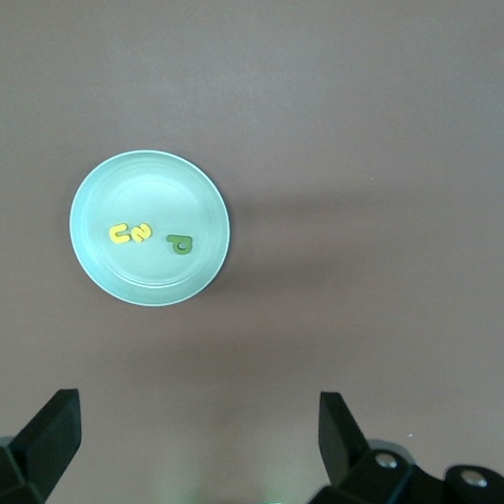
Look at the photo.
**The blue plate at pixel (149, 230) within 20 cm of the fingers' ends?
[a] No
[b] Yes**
a

